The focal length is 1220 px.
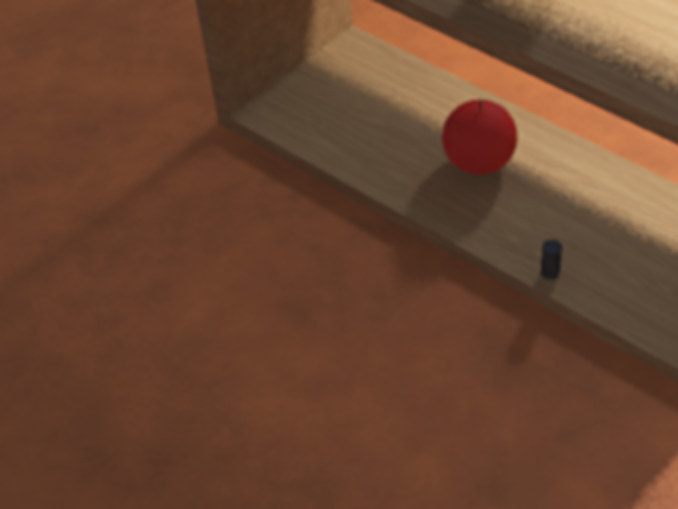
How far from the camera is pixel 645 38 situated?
0.83 m

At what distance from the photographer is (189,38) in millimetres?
1253

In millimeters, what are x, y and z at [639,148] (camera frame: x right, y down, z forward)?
(274, -98, 1101)

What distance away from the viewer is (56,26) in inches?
50.38

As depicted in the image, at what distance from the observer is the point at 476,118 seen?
1.03m

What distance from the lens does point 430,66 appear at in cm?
117.6

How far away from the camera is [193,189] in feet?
3.61

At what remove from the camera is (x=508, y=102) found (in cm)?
113.3

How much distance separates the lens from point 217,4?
1.06m

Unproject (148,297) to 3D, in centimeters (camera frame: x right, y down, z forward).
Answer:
(-15.5, 3.5, 101.8)

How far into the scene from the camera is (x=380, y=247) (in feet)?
3.41
